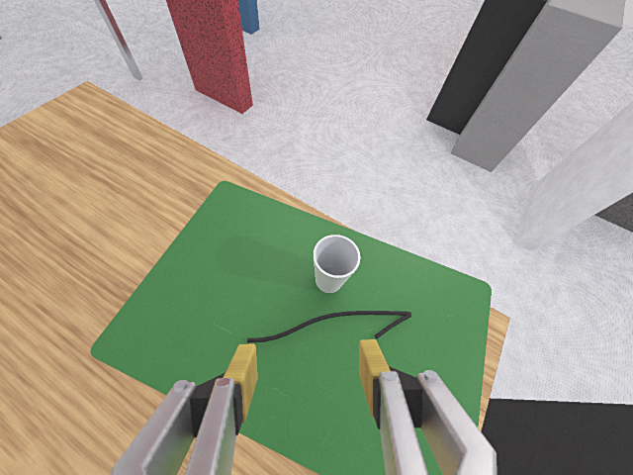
> How far is point <521, 159> from where the picture was taken?
A) 22.6 feet
B) 11.6 feet
C) 5.9 feet
D) 44.1 feet
C
> Estimate the camera's range to the cup located at <334, 261>.
A) 1.5 feet
B) 2.4 feet
A
> So is point <286, 208> further from the camera than 4 feet, would you say?
A) No
B) Yes
A
> Looking at this photo, would you say point <554, 114> is nearer to the camera than point <613, 155>?
A) Yes
B) No
B
> depth check: point <601, 284> beyond point <35, 110>?
A) Yes
B) No
A
> depth of point <347, 190>
A) 5.2 feet
B) 1.4 feet
C) 2.7 feet
A
